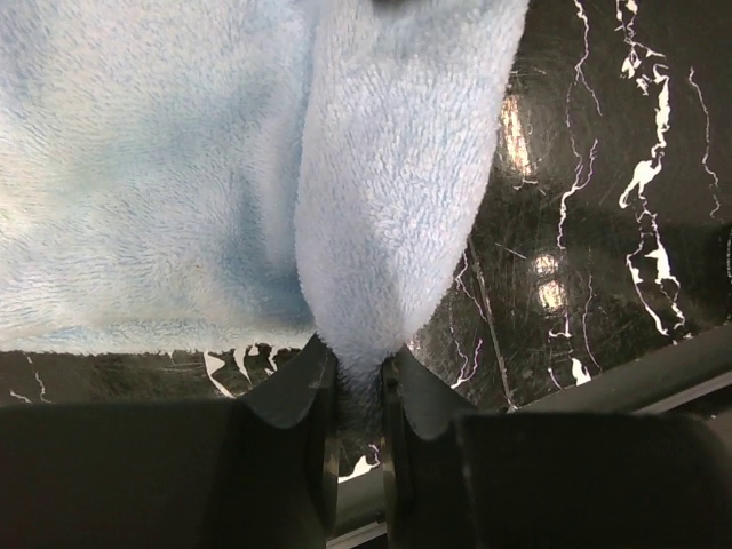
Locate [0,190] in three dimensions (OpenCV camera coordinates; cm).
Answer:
(-9.8, -2.3, 11.7)

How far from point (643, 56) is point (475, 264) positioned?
10.0 centimetres

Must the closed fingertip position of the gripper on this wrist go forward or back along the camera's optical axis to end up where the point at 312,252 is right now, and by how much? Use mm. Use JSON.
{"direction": "back", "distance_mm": 34}

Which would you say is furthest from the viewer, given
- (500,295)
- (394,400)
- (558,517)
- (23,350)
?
(500,295)

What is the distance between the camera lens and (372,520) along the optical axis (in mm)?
190

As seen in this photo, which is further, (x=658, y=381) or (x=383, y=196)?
(x=658, y=381)

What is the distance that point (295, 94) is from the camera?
0.121 m

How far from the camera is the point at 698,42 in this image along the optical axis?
0.167m

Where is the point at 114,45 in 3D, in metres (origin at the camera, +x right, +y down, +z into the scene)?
(-0.064, -0.060, 0.112)

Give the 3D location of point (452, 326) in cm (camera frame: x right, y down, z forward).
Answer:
(3.3, 1.9, 17.4)

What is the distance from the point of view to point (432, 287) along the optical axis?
114 mm

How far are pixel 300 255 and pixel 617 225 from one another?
13.4cm

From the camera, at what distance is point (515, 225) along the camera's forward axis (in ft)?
0.559

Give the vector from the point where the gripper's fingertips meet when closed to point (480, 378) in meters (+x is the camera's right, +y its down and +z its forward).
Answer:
(0.048, 0.021, 0.033)

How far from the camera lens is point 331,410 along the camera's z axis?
8.7cm

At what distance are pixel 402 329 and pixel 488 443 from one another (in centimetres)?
8.1

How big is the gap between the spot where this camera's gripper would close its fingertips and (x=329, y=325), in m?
0.036

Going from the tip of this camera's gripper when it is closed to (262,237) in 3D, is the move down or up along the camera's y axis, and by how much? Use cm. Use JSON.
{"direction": "up", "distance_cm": 3.1}

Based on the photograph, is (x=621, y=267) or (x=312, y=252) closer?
(x=312, y=252)

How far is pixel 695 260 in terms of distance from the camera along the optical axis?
189 millimetres

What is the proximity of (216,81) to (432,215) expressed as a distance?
68 millimetres

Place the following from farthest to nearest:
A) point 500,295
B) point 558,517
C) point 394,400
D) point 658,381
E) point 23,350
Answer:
point 658,381, point 500,295, point 23,350, point 394,400, point 558,517

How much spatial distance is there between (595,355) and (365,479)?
0.363 ft

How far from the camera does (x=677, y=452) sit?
0.032 meters

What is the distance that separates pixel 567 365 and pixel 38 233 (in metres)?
0.195

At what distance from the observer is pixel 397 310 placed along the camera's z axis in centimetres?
11.3

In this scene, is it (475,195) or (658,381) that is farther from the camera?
(658,381)
